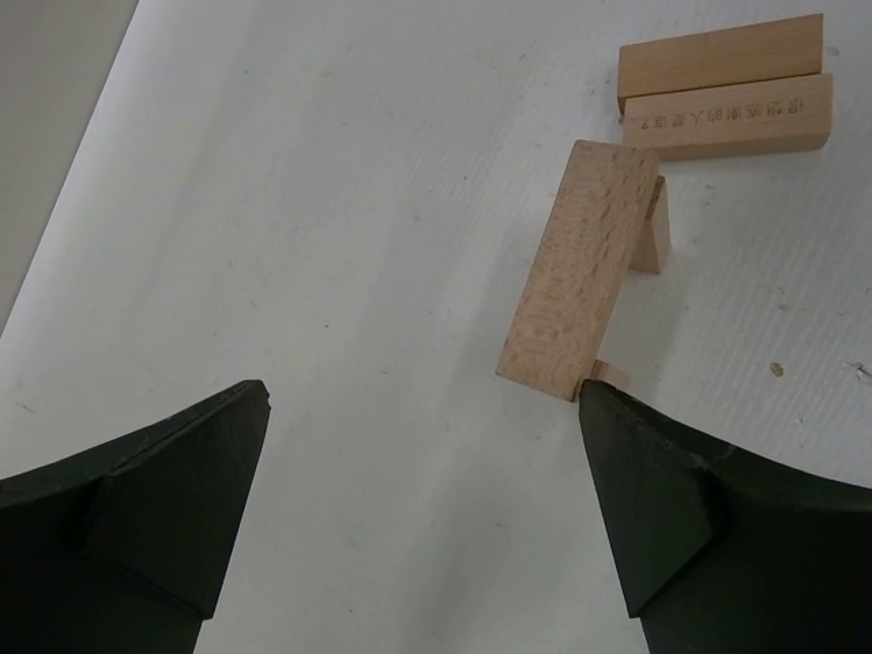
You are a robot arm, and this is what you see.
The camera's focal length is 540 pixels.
1. Relative to where the hand is now, is the light tan wood block at (606, 187) left or right?
Right
2. How far to the left or right of where the gripper is pointing is the plank at (782, 115)?
Right by 0.138 meters
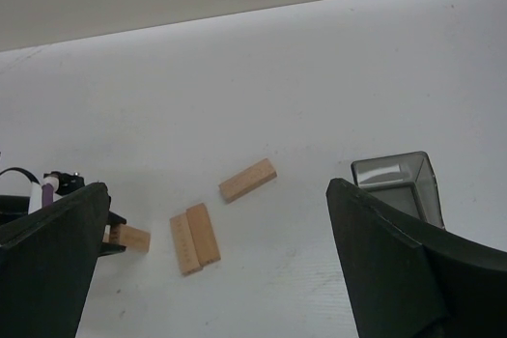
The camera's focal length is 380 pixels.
3. Relative to where the hand is now, is the plank at (262, 172) left or right?
Right
4. How far to the left or right of where the gripper is pointing is the grey translucent bin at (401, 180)?
Right by 0.204 meters
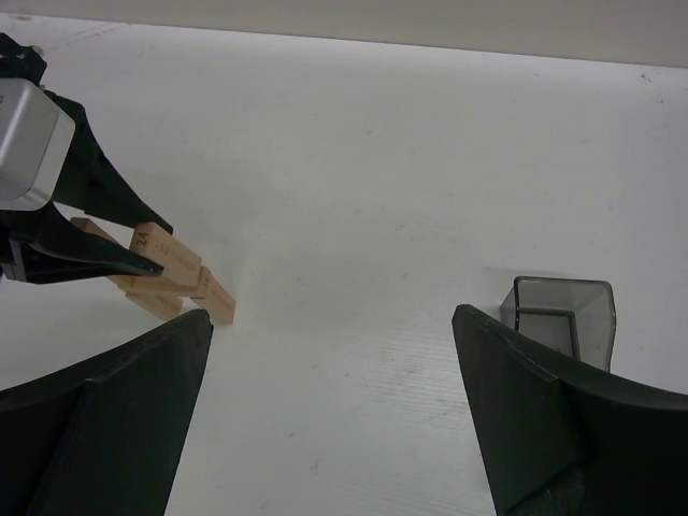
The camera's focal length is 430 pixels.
5. Relative to where the hand is now, is the small grey translucent bin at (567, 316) left or right?
Right
